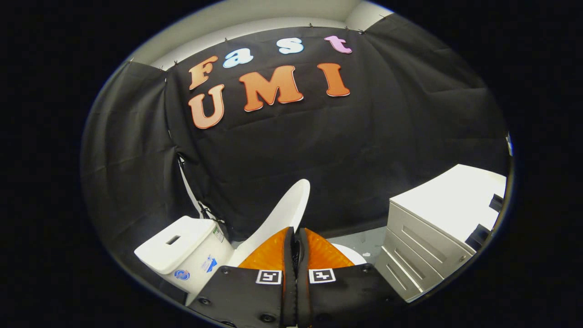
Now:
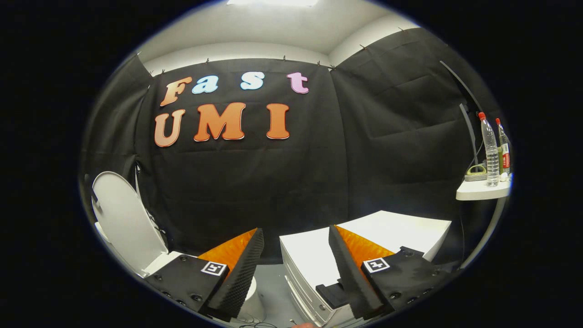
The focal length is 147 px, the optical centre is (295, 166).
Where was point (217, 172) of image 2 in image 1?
[280, 141]
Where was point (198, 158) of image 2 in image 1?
[253, 129]
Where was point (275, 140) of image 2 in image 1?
[337, 97]
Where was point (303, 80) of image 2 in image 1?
[342, 42]
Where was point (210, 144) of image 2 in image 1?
[265, 111]
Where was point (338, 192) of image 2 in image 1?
[405, 149]
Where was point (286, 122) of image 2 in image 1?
[342, 79]
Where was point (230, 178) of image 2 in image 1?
[297, 144]
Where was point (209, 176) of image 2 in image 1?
[272, 146]
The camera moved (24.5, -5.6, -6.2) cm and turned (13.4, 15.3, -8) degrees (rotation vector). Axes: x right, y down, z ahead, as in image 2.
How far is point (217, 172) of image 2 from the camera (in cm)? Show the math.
In image 1: (280, 141)
Lens distortion: too large to triangulate
Depth ≈ 97.6 cm
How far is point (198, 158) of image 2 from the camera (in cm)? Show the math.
In image 1: (253, 129)
Lens distortion: too large to triangulate
Depth ≈ 94.0 cm
